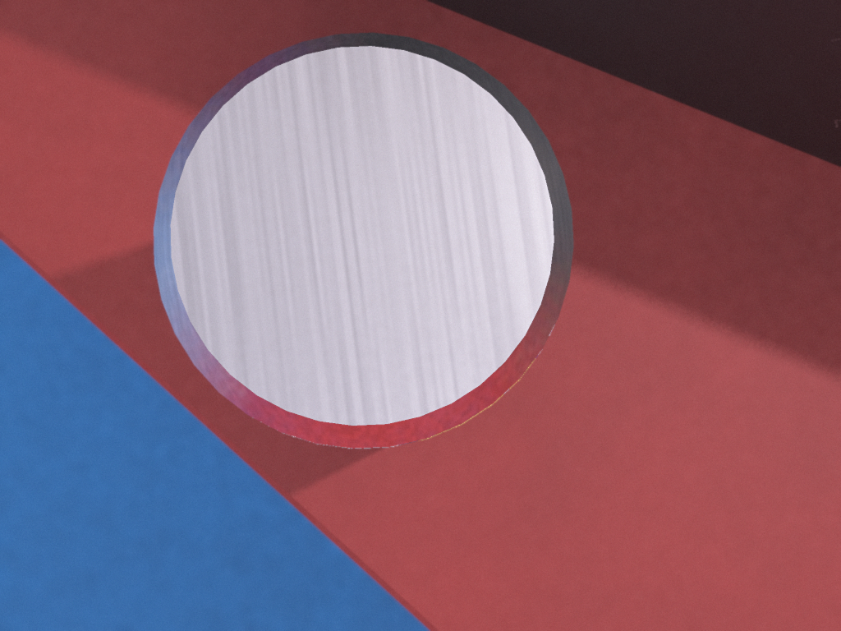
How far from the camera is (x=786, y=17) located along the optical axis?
0.214m

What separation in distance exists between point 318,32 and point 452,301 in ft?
0.481

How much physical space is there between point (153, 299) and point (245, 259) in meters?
0.119

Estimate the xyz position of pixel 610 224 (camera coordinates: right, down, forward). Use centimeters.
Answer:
(5.4, -2.6, 27.9)

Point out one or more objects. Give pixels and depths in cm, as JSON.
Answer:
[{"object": "can", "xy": [363, 240], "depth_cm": 16.8}]

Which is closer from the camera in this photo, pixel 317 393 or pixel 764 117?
pixel 317 393

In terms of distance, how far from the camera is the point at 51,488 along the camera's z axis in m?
1.062

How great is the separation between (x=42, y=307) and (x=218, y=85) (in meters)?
0.875

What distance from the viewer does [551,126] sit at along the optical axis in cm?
28.2

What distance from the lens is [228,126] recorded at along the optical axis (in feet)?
0.557

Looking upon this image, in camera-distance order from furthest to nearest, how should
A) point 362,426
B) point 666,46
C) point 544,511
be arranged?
point 544,511 > point 666,46 > point 362,426

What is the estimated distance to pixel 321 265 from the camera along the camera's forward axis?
0.549ft

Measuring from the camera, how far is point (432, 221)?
168 mm

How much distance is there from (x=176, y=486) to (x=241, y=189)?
94.6 centimetres

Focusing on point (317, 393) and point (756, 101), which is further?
point (756, 101)

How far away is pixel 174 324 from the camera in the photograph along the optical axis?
17.0 centimetres

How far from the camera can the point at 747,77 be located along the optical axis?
250 millimetres

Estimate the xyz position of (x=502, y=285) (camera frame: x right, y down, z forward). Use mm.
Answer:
(14, -5, 167)
